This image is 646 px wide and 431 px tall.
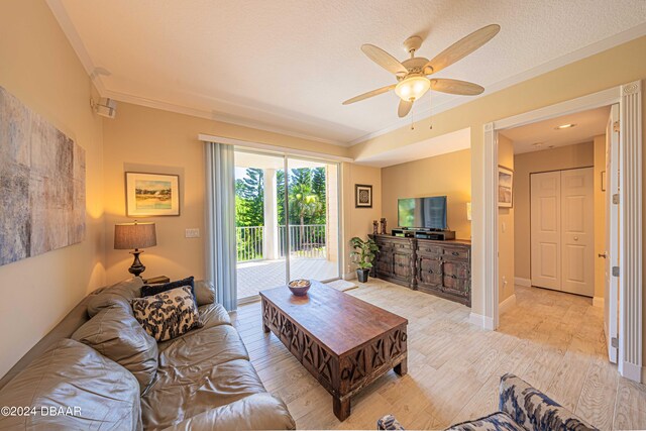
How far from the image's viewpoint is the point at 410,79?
1.71 metres

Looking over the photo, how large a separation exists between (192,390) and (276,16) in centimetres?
245

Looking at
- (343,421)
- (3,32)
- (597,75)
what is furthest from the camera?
(597,75)

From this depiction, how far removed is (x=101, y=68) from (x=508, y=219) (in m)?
4.89

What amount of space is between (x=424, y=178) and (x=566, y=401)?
3491 mm

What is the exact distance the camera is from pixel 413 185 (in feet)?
15.3

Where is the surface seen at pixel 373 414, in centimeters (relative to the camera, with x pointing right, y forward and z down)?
(34, 156, 134)

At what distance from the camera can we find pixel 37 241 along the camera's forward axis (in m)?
1.23

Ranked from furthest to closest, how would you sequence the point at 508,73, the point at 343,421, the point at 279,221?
the point at 279,221, the point at 508,73, the point at 343,421

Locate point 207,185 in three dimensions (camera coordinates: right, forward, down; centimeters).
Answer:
(-153, 306, -40)

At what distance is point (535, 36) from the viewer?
6.12 feet

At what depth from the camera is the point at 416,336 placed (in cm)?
252

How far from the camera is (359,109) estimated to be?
3154 mm

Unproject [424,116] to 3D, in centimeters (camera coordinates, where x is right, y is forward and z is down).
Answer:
(143, 325, -139)

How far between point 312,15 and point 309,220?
486 centimetres

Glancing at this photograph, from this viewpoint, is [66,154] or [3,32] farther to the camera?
[66,154]

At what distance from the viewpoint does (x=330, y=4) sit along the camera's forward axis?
61.7 inches

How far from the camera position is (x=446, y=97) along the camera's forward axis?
111 inches

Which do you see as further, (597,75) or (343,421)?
(597,75)

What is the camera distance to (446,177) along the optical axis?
13.5 ft

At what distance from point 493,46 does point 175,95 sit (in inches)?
129

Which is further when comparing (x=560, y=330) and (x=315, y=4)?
(x=560, y=330)

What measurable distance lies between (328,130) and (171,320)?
3401 millimetres
